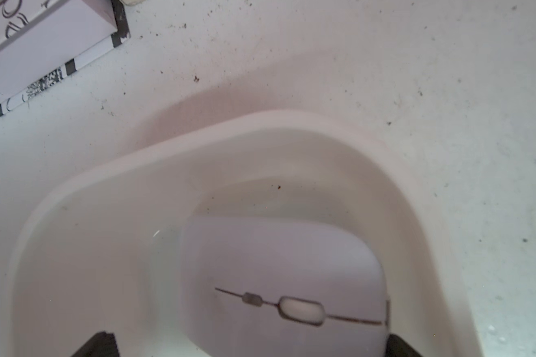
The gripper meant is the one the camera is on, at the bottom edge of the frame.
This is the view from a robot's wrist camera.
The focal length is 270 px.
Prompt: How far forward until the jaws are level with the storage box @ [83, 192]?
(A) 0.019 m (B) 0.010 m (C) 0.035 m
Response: (C) 0.035 m

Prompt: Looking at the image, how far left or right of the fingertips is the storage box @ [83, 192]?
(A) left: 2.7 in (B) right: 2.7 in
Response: (A) left: 2.7 in

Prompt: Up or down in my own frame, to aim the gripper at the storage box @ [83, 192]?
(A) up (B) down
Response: (A) up

